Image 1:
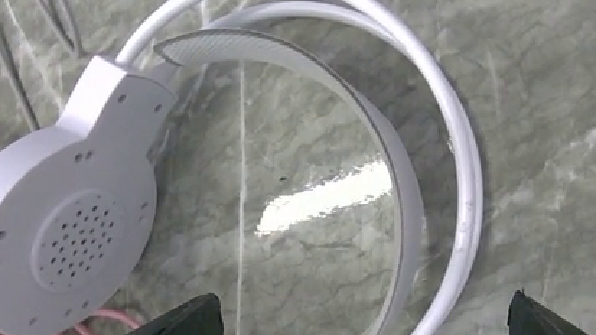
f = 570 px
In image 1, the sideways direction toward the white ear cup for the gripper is left.
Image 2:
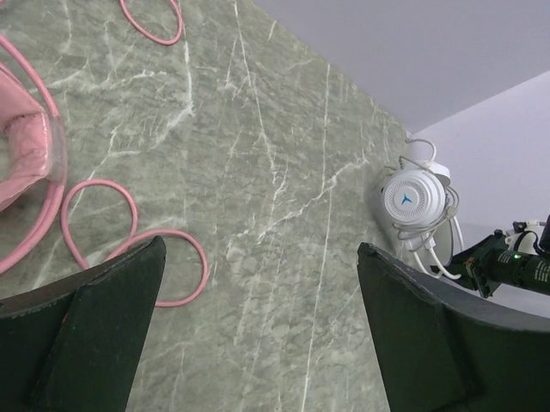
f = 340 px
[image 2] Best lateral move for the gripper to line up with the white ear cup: right.
